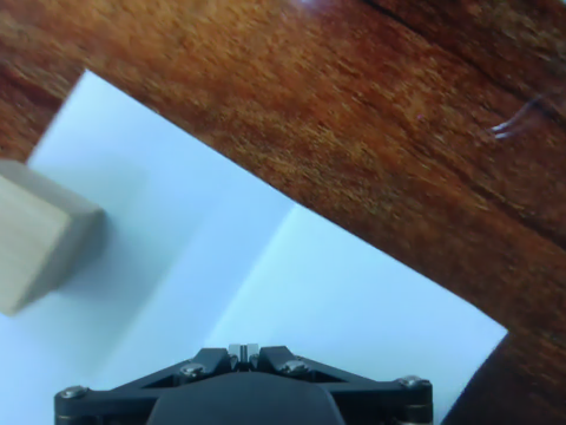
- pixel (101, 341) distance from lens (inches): 12.6
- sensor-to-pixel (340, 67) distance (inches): 12.7
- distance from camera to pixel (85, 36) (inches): 12.3
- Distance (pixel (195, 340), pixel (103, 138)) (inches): 5.3
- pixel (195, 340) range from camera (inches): 12.7
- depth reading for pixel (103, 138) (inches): 12.4
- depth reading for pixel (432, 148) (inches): 12.9
